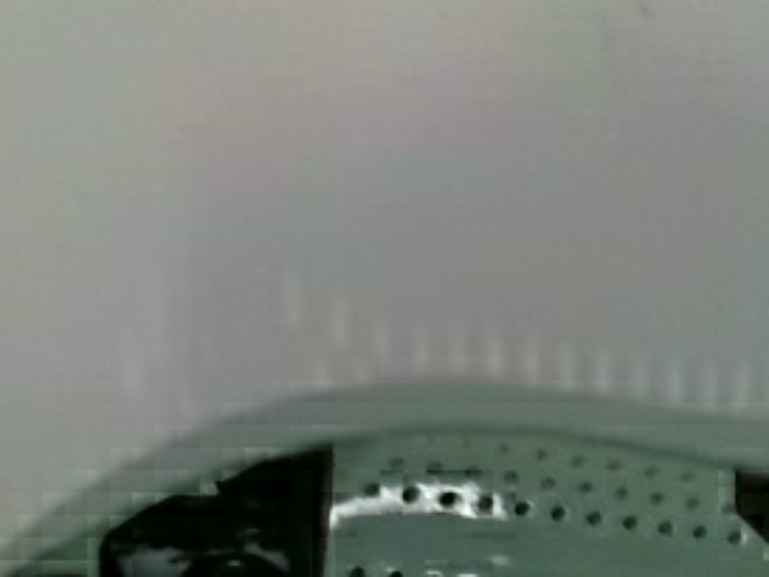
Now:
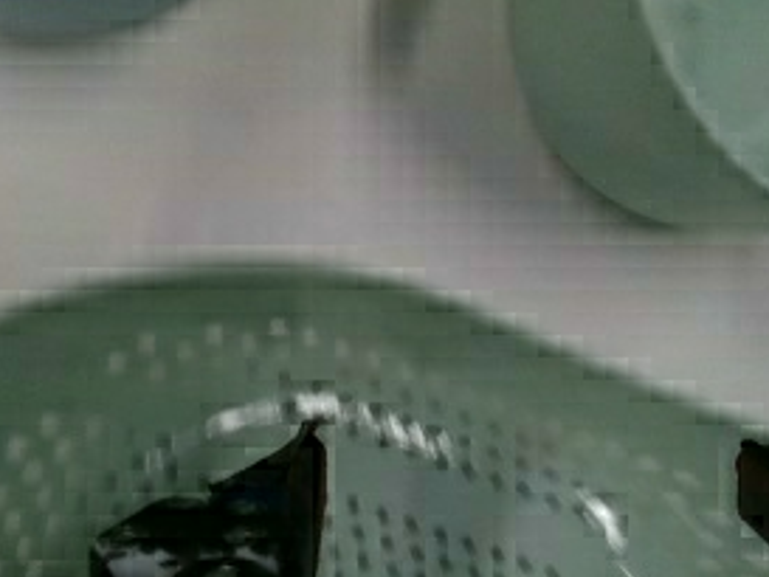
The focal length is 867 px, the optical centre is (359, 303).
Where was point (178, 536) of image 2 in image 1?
on the gripper
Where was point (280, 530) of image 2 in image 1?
on the gripper
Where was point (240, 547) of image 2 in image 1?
on the gripper
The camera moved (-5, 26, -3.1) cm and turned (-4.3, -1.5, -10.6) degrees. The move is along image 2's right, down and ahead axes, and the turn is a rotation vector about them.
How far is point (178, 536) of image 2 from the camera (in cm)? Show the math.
Match in image 1: it moves with the camera, so can't triangulate
Estimated depth ≈ 10.9 cm
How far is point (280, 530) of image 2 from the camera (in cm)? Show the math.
Match in image 1: it moves with the camera, so can't triangulate
Estimated depth ≈ 11.6 cm
